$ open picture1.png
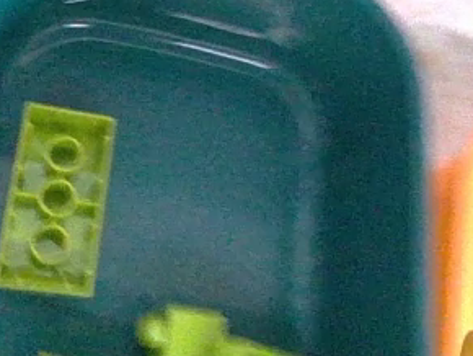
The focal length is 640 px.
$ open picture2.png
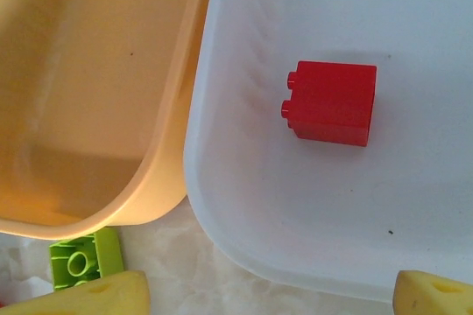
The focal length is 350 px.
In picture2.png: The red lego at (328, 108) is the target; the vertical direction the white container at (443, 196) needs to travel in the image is up.
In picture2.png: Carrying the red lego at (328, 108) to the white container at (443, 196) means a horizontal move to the right in the frame.
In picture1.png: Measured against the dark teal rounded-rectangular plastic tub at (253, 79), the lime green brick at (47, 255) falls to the left in the image.
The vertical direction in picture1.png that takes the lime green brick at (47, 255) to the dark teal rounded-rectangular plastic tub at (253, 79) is up.
